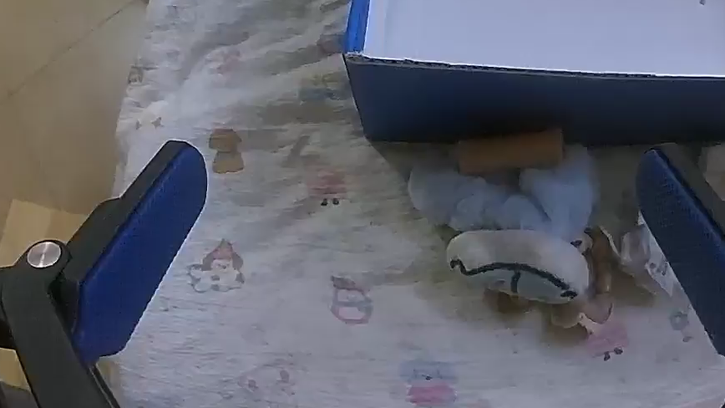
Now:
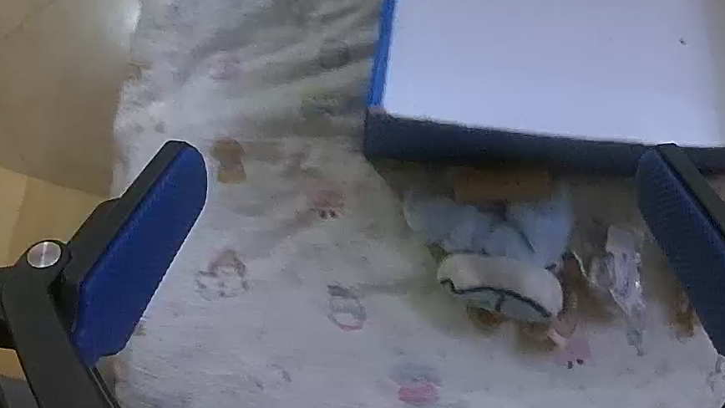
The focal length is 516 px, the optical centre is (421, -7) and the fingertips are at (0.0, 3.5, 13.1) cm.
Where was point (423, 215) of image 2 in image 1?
[427, 190]
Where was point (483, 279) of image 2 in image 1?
[494, 255]
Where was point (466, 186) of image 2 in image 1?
[472, 156]
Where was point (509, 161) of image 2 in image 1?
[514, 123]
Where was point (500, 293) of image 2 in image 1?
[514, 269]
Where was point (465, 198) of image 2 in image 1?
[472, 169]
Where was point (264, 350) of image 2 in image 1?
[262, 349]
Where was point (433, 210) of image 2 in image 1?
[438, 184]
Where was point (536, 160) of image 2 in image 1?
[542, 117]
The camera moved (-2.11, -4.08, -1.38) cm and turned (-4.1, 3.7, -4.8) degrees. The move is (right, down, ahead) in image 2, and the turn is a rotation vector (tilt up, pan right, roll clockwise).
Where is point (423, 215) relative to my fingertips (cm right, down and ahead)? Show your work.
Match in image 1: (427, 190)
Lens distortion: too large to triangulate
Depth by eye ≈ 26.3 cm
Right of the camera ≈ 0.1 cm
Down from the camera ≈ 12.1 cm
Offset = (right, down, depth) - fingertips = (0.1, 12.1, 26.3) - (0.0, 3.5, 13.1) = (0.1, 8.6, 13.2) cm
If I closed now, would that point be between the fingertips? no
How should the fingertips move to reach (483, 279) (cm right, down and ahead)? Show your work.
Match in image 1: (494, 255)
Lens distortion: too large to triangulate
Depth by eye ≈ 23.0 cm
Right of the camera ≈ 3.1 cm
Down from the camera ≈ 14.4 cm
Offset = (right, down, depth) - fingertips = (3.1, 14.4, 23.0) - (0.0, 3.5, 13.1) = (3.1, 10.9, 9.9) cm
If I closed now, would that point be between the fingertips? no
